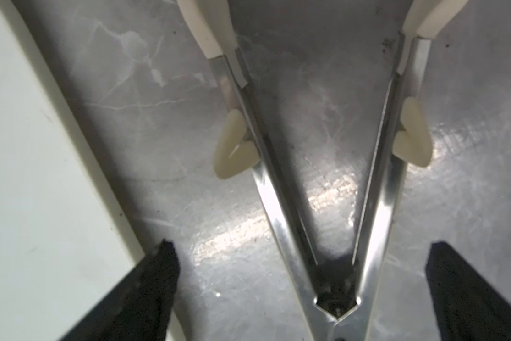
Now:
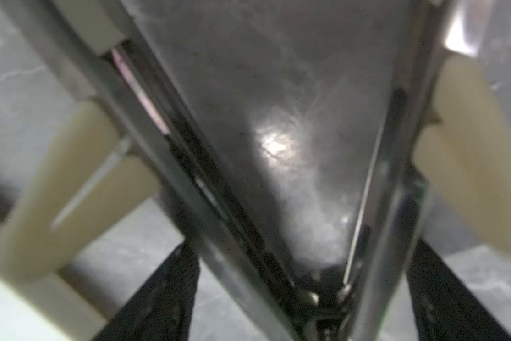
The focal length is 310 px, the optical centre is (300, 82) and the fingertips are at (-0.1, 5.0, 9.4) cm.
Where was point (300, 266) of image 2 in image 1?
[320, 255]
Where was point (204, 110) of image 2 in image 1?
[274, 130]
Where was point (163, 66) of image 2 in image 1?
[257, 102]
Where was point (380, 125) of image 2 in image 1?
[376, 146]
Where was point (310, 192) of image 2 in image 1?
[332, 191]
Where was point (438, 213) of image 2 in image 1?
[413, 212]
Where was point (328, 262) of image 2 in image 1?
[341, 251]
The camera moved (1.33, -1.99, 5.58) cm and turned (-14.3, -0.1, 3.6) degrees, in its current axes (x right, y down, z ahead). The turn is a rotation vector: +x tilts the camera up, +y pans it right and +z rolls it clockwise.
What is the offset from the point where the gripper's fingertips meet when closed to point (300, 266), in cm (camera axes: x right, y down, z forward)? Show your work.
In image 1: (320, 255)
Lens distortion: small
Corrected for the turn = (320, 255) rotated by (14.3, 0.1, -3.6) degrees = (326, 163)
Shift in y = 163 - 266 = -103 px
Pixels from centre = 163 - 82 = 81 px
Depth = (focal length × move down - pixels from centre × move ahead) / shift = (310 × (-1.99) - 81 × 5.58) / (-103) = (-616.9 - 451.98) / (-103) = -1068.88 / (-103) = 10.4 cm
Right of the camera ≈ 0.0 cm
Down from the camera ≈ 5.8 cm
From the fingertips = (right, down, depth) - fingertips = (0.0, 5.8, 10.4) - (-0.1, 5.0, 9.4) = (0.1, 0.8, 1.0) cm
Between the fingers? maybe
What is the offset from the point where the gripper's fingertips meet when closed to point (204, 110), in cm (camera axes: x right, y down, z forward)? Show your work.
In image 1: (274, 130)
Lens distortion: small
Corrected for the turn = (274, 130) rotated by (14.3, 0.1, -3.6) degrees = (275, 54)
Shift in x = 275 - 204 = 71 px
Pixels from centre = 275 - 300 = -25 px
Depth = (focal length × move right - pixels from centre × move ahead) / shift = (310 × 1.33 - (-25) × 5.58) / 71 = (412.3 - (-139.5)) / 71 = 551.8 / 71 = 7.8 cm
Right of the camera = (x - centre x) × depth / focal length = (204 - 300) × 7.8 / 310 = -2.4 cm
Down from the camera = (y - centre y) × depth / focal length = (110 - 82) × 7.8 / 310 = 0.7 cm
From the fingertips = (right, down, depth) - fingertips = (-2.4, 0.7, 7.8) - (-0.1, 5.0, 9.4) = (-2.3, -4.3, -1.6) cm
Between the fingers? no
